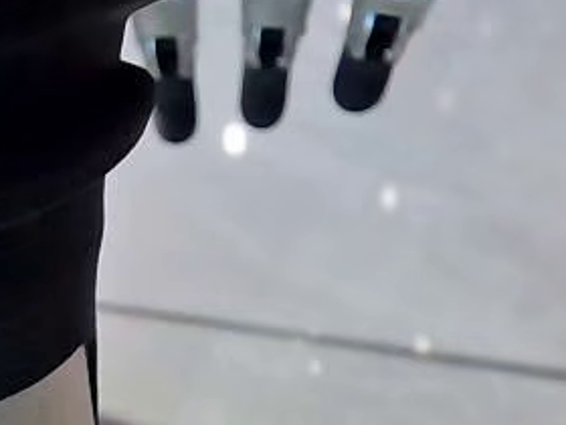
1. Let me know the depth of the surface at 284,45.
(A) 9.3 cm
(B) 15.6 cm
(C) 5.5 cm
(B)
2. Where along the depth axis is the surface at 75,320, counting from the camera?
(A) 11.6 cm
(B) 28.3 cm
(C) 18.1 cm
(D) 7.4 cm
(D)
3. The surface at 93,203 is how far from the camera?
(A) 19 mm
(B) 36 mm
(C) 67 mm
(C)
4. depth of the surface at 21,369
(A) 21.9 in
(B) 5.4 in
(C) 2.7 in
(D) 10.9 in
(C)
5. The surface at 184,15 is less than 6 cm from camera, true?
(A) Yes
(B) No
(B)
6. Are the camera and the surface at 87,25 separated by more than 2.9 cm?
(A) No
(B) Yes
(B)
